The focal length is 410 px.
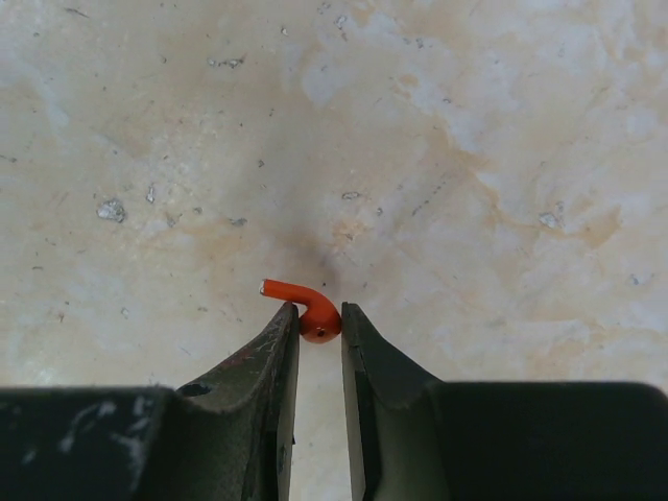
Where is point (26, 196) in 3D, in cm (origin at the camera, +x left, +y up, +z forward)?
(10.3, 1.9, 13.6)

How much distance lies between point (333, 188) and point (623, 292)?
0.147 meters

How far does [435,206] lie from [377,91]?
0.160 ft

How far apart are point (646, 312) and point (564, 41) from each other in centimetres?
13.4

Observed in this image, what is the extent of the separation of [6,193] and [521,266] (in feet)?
0.643

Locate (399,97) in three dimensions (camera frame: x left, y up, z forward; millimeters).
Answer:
(-23, 56, 146)

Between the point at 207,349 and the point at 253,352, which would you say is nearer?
the point at 253,352

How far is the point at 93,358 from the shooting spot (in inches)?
6.19

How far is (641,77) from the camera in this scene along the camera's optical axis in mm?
158

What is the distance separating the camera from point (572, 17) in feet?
0.482

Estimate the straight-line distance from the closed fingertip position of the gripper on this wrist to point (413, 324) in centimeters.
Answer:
4.8

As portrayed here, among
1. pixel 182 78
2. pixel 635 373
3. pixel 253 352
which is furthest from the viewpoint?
pixel 635 373

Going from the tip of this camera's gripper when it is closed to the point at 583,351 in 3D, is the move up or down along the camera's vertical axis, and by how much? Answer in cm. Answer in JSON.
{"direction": "down", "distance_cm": 2.7}

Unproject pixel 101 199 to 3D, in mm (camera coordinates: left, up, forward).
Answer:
(80, 19, 140)

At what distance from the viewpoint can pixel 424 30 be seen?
14.0 cm

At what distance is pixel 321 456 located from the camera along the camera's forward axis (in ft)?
0.622

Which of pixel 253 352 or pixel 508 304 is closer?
pixel 253 352

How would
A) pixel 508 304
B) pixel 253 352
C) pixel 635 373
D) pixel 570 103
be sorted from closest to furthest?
1. pixel 253 352
2. pixel 570 103
3. pixel 508 304
4. pixel 635 373

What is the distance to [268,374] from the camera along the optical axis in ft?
0.273

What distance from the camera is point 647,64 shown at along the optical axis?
0.515 ft

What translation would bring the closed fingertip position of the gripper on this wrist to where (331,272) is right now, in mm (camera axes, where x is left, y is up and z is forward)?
(-3, 13, 13)

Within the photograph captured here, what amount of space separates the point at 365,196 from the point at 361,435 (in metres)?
0.098

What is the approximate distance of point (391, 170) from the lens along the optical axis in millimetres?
154

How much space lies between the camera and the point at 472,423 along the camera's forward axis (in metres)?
0.032

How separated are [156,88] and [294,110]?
0.046 meters

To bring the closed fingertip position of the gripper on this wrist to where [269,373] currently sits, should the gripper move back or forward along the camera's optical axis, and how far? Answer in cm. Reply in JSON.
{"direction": "back", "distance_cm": 6.5}
